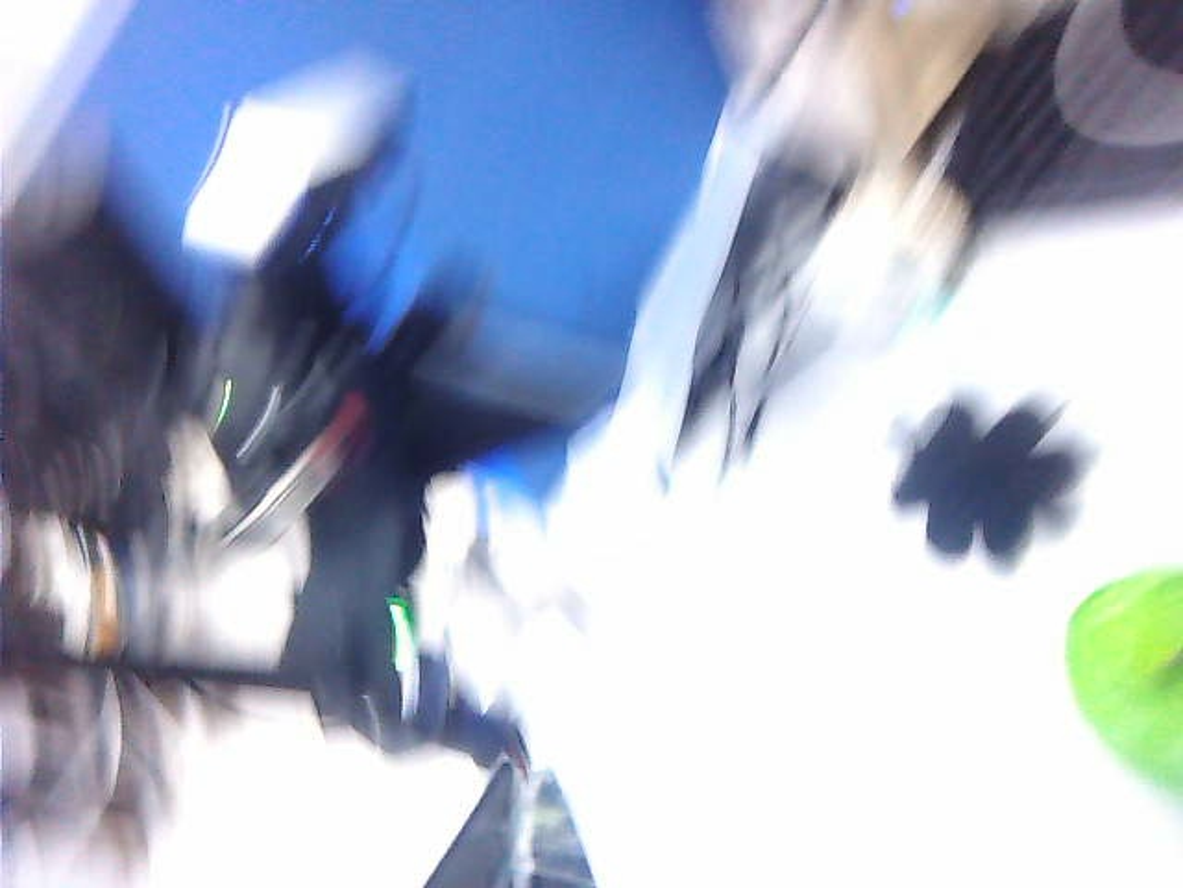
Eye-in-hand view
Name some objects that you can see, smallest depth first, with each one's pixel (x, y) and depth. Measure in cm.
bright green object: [1124, 648]; 26.3 cm
black flower-shaped object: [997, 481]; 39.4 cm

